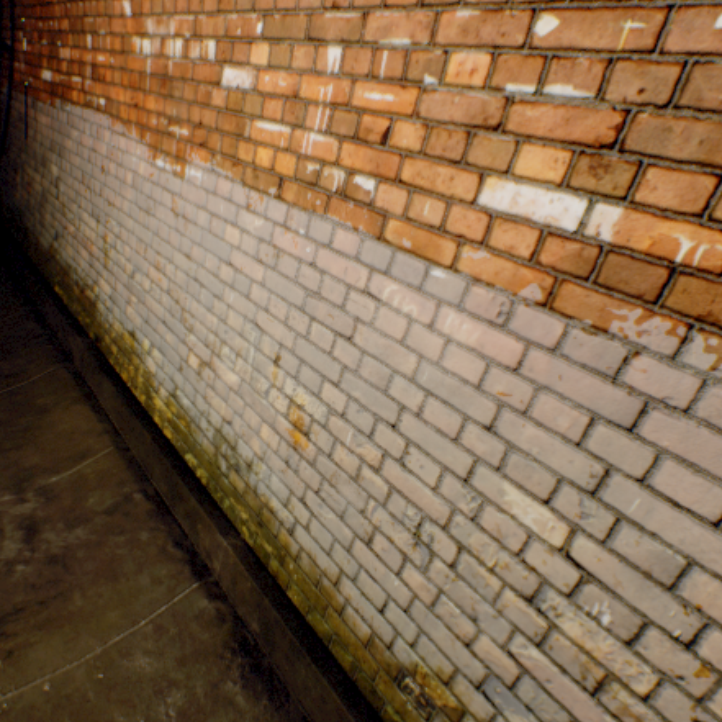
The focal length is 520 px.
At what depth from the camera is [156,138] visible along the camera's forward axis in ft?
9.91

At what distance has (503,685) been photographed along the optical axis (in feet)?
5.01

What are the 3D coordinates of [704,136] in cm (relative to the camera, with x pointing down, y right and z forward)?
(-44, 67, 117)

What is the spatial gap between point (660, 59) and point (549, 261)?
44 cm

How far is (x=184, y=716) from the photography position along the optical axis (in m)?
1.99

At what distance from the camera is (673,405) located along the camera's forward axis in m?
1.22

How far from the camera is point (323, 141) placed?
6.50ft

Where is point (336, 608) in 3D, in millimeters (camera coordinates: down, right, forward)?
(995, -104, 2037)

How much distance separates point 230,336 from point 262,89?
1.08m

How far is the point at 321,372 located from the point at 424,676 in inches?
44.6

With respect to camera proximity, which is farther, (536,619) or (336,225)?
(336,225)

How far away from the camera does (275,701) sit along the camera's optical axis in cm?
202

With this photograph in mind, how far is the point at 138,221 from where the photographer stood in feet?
10.8

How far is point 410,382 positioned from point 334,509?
0.64 m

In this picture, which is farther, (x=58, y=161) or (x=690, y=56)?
(x=58, y=161)

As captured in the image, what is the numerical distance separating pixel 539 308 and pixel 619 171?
344mm

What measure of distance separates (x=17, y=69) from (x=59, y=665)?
234 inches

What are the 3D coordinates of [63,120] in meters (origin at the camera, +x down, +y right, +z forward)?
(-2.03, -2.54, 4.32)

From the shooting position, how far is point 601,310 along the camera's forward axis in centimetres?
132

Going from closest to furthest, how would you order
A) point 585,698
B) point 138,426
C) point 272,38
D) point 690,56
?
point 690,56, point 585,698, point 272,38, point 138,426

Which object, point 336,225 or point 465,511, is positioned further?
point 336,225

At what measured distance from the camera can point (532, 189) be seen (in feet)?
4.68

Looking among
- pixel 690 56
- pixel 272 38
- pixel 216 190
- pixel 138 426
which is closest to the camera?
pixel 690 56
